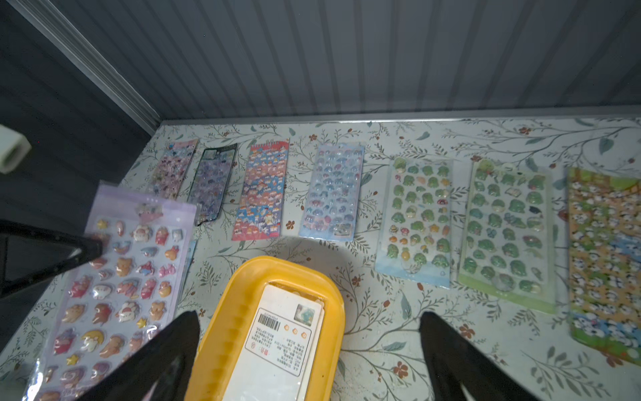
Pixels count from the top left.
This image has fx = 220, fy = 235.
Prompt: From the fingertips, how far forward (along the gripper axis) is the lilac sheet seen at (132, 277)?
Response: I'd say 4.3 inches.

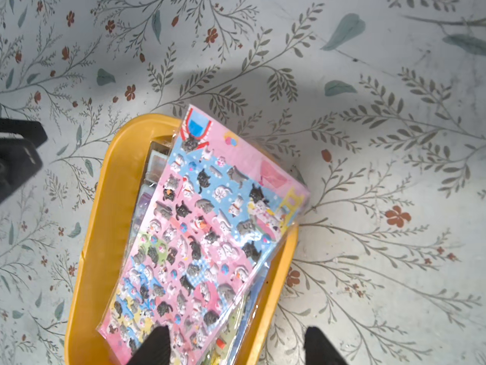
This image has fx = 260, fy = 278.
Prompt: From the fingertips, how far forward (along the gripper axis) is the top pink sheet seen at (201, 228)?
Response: I'd say 3.3 inches.

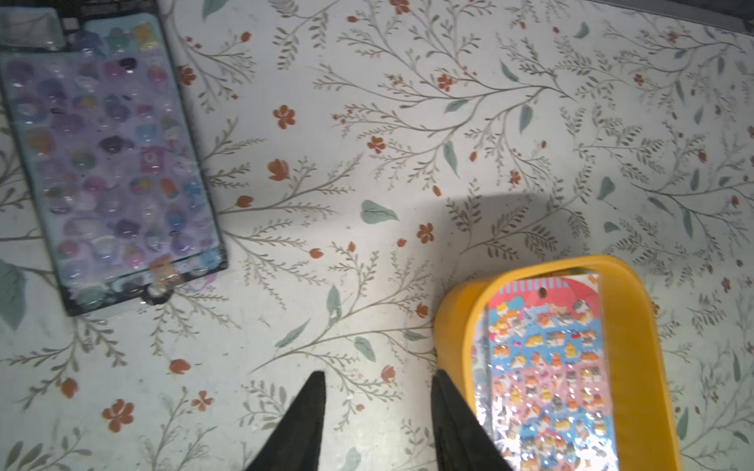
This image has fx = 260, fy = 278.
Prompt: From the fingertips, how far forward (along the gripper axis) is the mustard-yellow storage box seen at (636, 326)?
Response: I'd say 3.3 inches.

